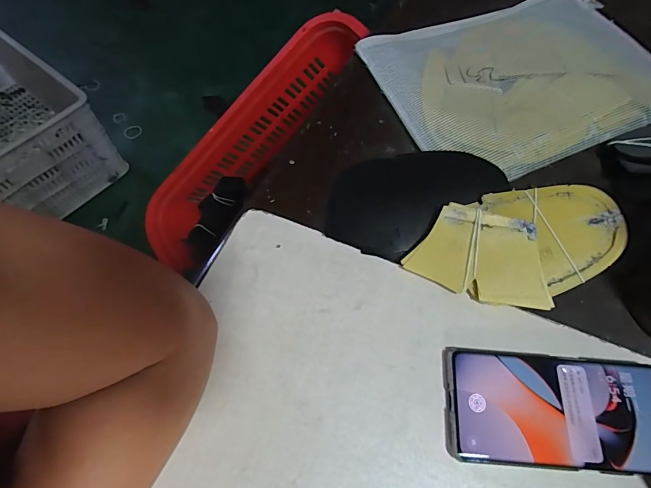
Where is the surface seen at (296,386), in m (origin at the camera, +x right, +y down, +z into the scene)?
(-0.021, 0.107, 0.298)

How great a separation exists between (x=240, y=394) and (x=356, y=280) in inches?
4.91

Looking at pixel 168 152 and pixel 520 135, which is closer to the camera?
pixel 520 135

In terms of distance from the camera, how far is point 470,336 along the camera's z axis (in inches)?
12.38

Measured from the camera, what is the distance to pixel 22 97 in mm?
1283

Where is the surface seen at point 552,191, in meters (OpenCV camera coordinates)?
(0.200, -0.046, 0.329)

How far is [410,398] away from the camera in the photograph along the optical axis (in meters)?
0.294

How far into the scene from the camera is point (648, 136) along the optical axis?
38.8cm

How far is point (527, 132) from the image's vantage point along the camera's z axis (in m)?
0.374

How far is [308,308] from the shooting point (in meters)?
0.322

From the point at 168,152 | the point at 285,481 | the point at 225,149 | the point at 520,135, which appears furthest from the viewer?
the point at 168,152

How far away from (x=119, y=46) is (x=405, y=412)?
1659 millimetres

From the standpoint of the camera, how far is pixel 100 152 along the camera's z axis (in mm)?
1104

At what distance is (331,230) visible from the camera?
0.354 m

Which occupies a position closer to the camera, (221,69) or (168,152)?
(168,152)

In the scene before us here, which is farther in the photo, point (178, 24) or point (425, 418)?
point (178, 24)

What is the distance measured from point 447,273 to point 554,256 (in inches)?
3.60

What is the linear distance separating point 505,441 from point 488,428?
0.014m

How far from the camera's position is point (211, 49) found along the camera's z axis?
4.953 feet

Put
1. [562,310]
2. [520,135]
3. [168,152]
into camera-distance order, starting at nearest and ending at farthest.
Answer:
[562,310], [520,135], [168,152]

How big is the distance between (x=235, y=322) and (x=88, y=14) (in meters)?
1.700

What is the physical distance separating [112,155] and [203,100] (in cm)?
37.3

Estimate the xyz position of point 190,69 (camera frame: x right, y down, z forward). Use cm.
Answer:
(-50.7, -66.2, 147.7)
